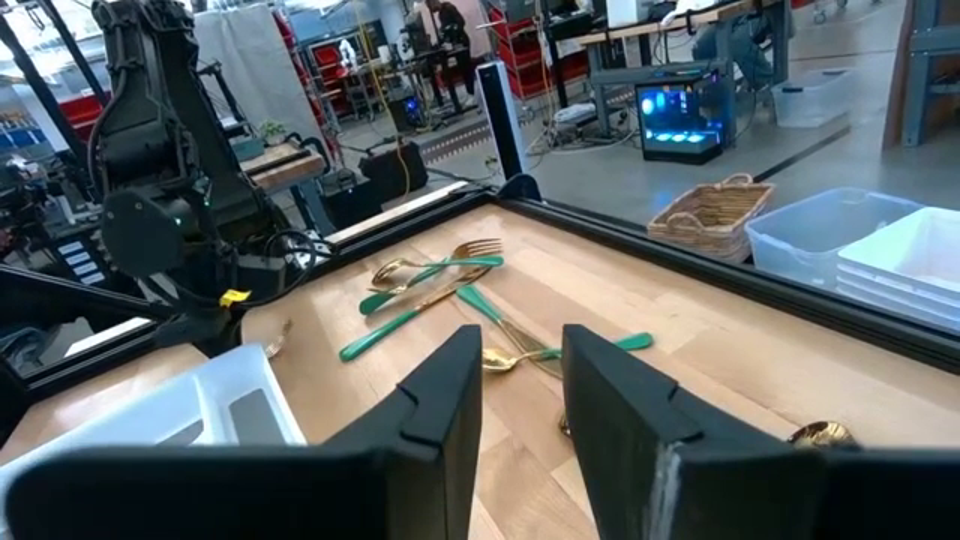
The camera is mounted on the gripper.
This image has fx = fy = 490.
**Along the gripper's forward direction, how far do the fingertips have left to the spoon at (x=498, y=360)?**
Roughly 11.3 inches

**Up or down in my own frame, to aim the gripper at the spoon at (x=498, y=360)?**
Down

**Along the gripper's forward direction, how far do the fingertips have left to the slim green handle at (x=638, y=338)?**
Roughly 11.1 inches

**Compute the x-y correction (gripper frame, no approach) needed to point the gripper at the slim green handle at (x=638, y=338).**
Right 5.0 inches, down 5.9 inches

